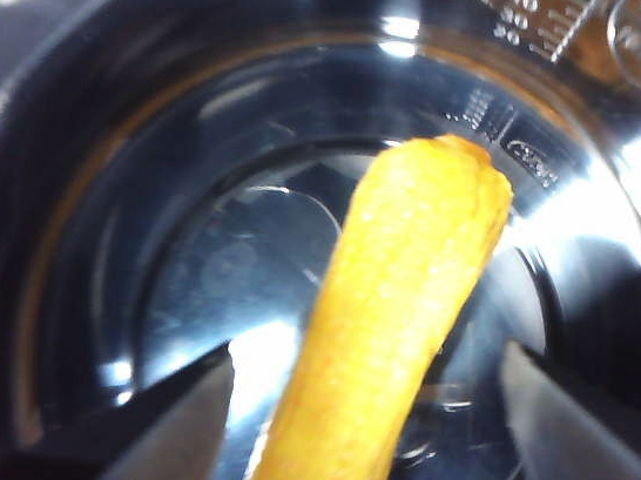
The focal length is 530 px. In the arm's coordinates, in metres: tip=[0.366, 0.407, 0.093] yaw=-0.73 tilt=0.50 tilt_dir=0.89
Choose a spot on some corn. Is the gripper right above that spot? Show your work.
Corn: pixel (380, 345)
Spot straight below the gripper: (371, 353)
Offset right in the picture ≈ 0.002 m
Offset up in the picture ≈ 0.002 m
Picture right, in the arm's axes = (cos(yaw), sin(yaw)) = (cos(-0.73), sin(-0.73)) = (0.745, -0.667)
Picture up, in the arm's axes = (-sin(yaw), cos(yaw)) = (0.667, 0.745)
Move = offset right × picture right + offset up × picture up = 0.002 × (0.745, -0.667) + 0.002 × (0.667, 0.745) = (0.003, 0.000) m
Goal = tip + move = (0.366, 0.407) + (0.003, 0.000) = (0.369, 0.407) m
Distance to move = √(0.003² + 0.000²) = 0.003 m
Lined up (within 0.02 m)? 0.003 < 0.02, so yes
